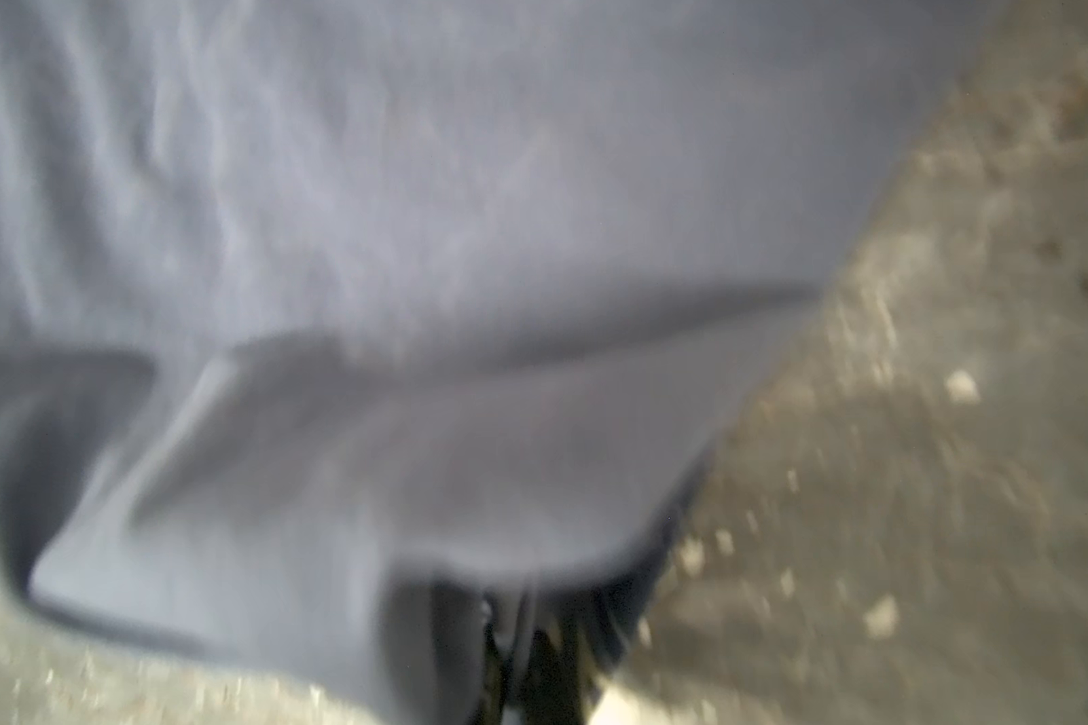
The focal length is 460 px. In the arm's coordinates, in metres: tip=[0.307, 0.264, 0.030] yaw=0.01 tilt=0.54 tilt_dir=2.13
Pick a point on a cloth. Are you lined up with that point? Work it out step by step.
Cloth: at (358, 275)
Going straight down, the gripper lands at: (514, 648)
Offset right in the picture ≈ -0.036 m
Offset up in the picture ≈ 0.073 m
Picture right, in the arm's axes = (cos(yaw), sin(yaw)) = (cos(0.01), sin(0.01)) = (1.000, 0.010)
Picture up, in the arm's axes = (-sin(yaw), cos(yaw)) = (-0.010, 1.000)
Move = offset right * picture right + offset up * picture up = -0.036 * (1.000, 0.010) + 0.073 * (-0.010, 1.000) = (-0.037, 0.073) m
Goal = tip + move = (0.307, 0.264) + (-0.037, 0.073) = (0.270, 0.337) m
Length of the move = sqrt((-0.037)^2 + 0.073^2) = 0.082 m
Lined up (within 0.02 m)? 0.082 >= 0.02, so no
